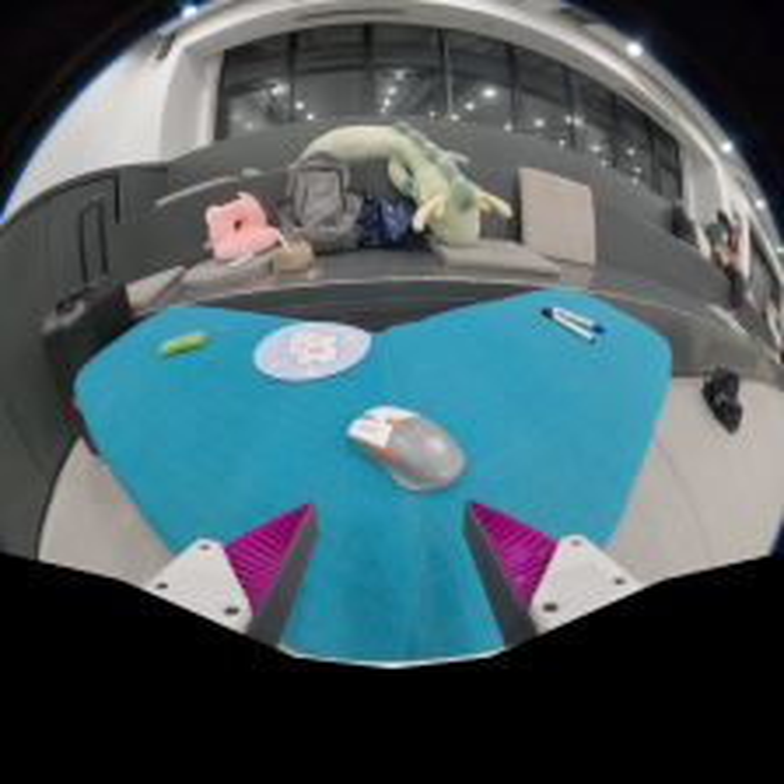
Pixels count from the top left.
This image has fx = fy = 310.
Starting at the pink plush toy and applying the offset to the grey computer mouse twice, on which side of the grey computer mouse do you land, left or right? right
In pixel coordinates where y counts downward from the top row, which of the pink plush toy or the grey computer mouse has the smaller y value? the pink plush toy
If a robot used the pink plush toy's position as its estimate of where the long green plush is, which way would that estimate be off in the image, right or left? left
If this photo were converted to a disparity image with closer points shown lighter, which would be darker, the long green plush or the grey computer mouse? the long green plush
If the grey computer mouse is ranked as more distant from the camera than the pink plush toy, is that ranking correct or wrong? wrong
